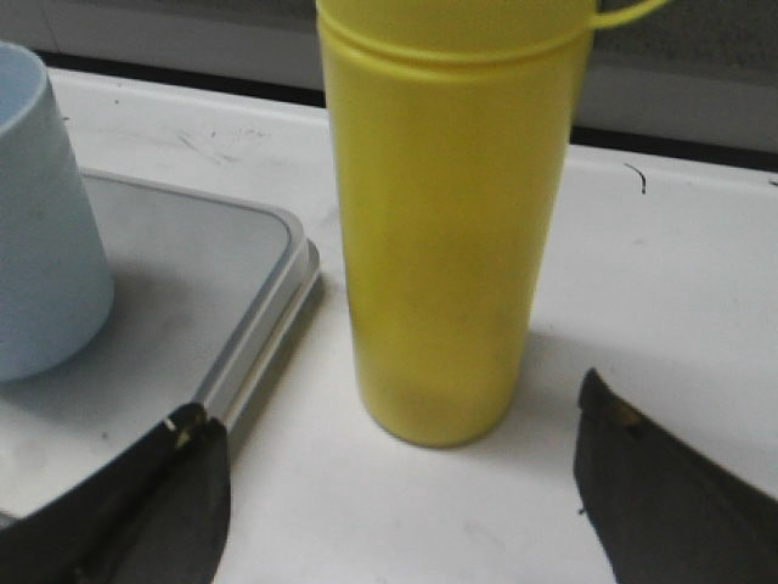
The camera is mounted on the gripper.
gripper approach distance the scale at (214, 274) - 12.0 cm
gripper approach distance the cup at (55, 279) - 6.9 cm
side shift to align with the scale - 7.0 cm left
